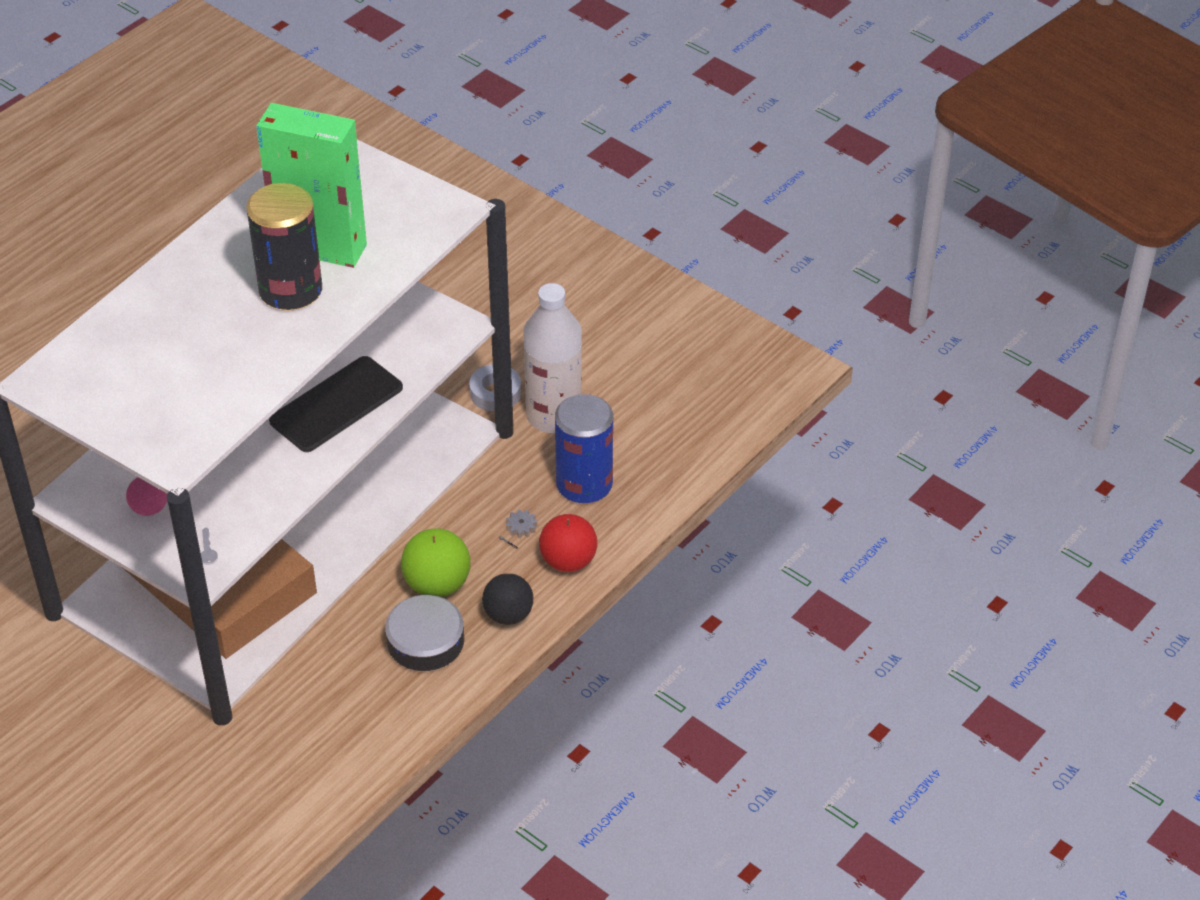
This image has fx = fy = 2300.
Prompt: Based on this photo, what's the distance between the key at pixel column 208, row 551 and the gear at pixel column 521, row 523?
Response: Estimated: 1.3 ft.

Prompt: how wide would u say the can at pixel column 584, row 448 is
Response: Maybe 0.2 ft.

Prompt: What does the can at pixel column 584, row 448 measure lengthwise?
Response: Roughly 0.4 ft at its longest.

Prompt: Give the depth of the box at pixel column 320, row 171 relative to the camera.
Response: The depth is 7.6 ft.

